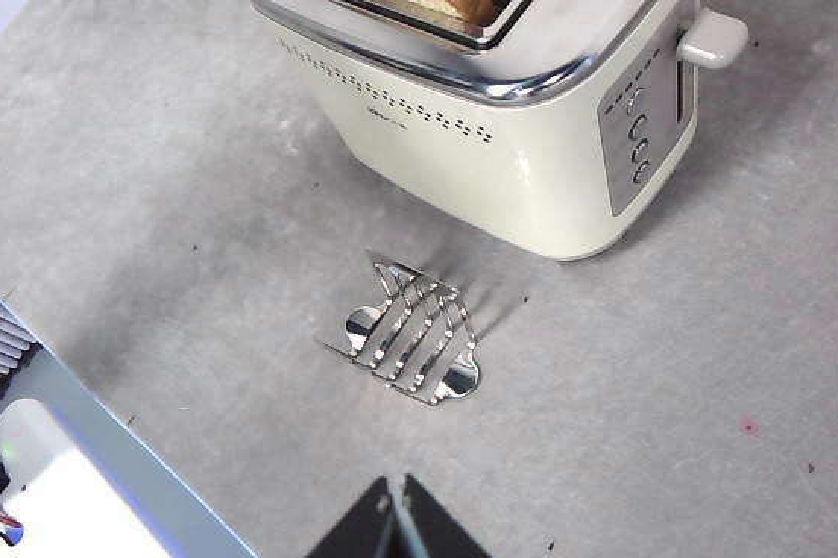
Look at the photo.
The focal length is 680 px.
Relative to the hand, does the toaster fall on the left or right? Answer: right
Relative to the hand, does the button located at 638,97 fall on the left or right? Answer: right
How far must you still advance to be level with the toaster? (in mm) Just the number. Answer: 239
